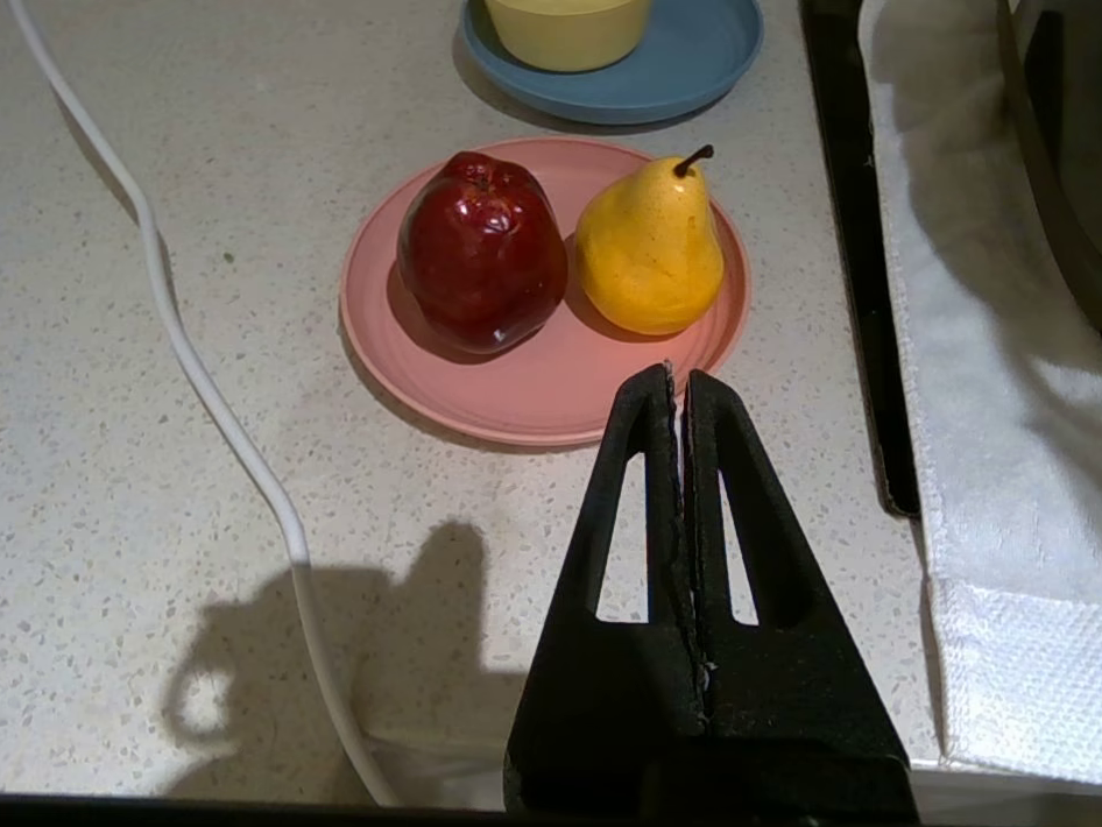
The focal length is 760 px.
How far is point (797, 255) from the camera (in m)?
0.385
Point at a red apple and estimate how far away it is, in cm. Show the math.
Pixel: (481, 251)
Edge pixels: (423, 192), (548, 317)
Size in pixels = √((548 − 423)² + (317 − 192)²) = 177 px
True size ≈ 7.1 cm
Depth = focal length × true size ÷ size in pixels = 760 × 7.1 ÷ 177 = 30.5 cm
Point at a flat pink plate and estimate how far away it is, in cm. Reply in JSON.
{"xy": [546, 386], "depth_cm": 33.5}
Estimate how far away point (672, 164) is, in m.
0.299
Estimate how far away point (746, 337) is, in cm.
35.6
